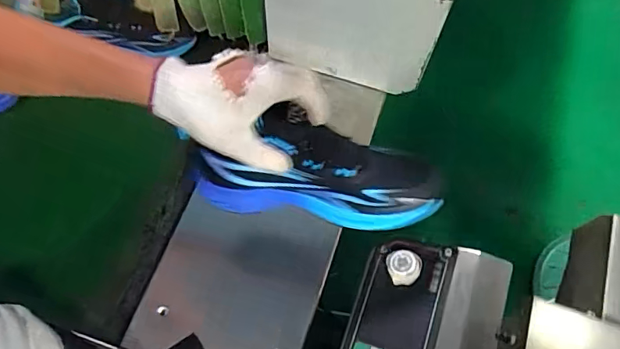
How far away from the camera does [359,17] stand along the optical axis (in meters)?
0.707

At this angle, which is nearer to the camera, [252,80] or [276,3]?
[252,80]

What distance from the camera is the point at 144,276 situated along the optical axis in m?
0.717

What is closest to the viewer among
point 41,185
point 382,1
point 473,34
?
point 382,1

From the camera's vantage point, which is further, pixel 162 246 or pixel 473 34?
pixel 473 34

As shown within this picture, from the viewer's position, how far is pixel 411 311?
1.727ft

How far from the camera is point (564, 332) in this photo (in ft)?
1.310

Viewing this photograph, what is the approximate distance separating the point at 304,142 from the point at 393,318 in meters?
0.222

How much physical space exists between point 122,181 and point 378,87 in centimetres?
46.1

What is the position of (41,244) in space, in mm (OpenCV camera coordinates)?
(-415, 108, 727)

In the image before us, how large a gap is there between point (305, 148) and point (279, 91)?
6.9 centimetres

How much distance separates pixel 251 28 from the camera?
801 mm

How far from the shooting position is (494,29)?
1.564 metres

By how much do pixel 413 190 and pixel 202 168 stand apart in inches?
9.09

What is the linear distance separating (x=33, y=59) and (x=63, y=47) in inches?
1.08

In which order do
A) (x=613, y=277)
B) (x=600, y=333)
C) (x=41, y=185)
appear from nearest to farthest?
(x=600, y=333), (x=613, y=277), (x=41, y=185)

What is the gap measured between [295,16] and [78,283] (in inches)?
20.65

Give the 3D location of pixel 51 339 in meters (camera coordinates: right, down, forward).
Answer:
(-0.294, 0.186, 0.533)

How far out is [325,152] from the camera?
486 millimetres

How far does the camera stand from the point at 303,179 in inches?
19.11

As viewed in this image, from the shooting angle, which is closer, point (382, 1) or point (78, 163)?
point (382, 1)

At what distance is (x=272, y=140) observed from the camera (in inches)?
18.26

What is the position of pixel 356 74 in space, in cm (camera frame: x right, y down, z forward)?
(7.9, -17.0, 80.2)
